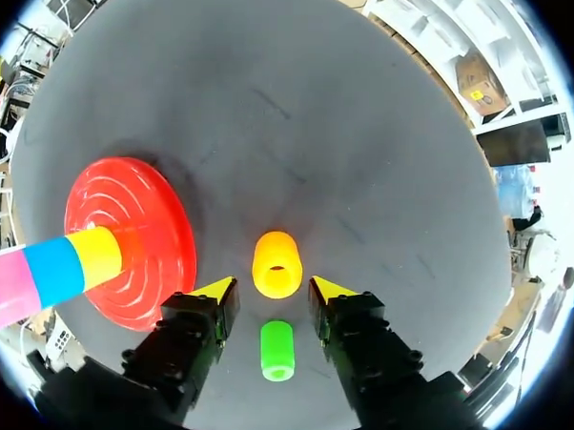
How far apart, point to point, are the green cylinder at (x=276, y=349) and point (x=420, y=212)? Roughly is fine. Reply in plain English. Somewhere around 17 cm.
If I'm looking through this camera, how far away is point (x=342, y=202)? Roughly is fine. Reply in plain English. Roughly 15 cm from the viewpoint.
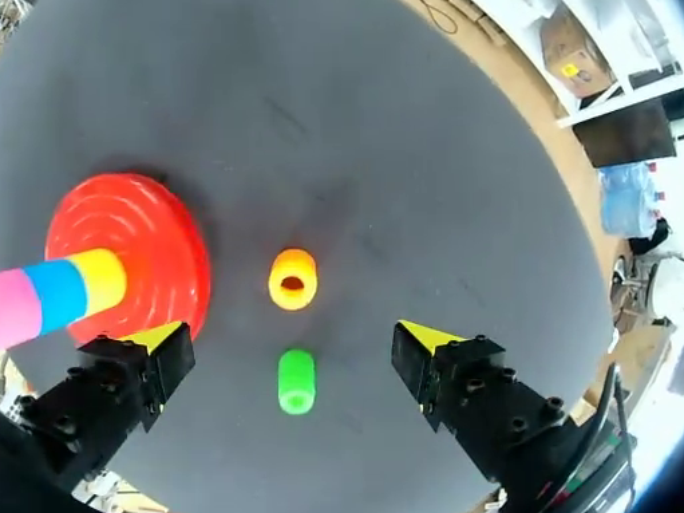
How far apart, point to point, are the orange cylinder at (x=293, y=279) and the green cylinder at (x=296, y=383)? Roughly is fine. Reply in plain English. Somewhere around 7 cm.
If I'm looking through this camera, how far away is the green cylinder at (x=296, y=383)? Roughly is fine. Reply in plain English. Roughly 18 cm from the viewpoint.
